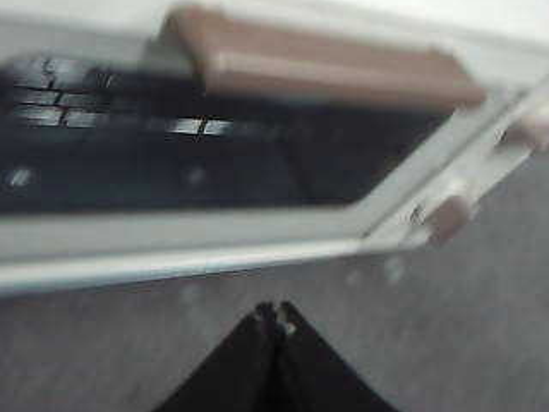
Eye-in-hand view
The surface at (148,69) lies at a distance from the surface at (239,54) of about 4 cm.
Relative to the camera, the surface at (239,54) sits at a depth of 23 cm.
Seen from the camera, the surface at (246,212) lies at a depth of 38 cm.
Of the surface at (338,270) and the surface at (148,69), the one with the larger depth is the surface at (338,270).
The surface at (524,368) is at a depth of 54 cm.
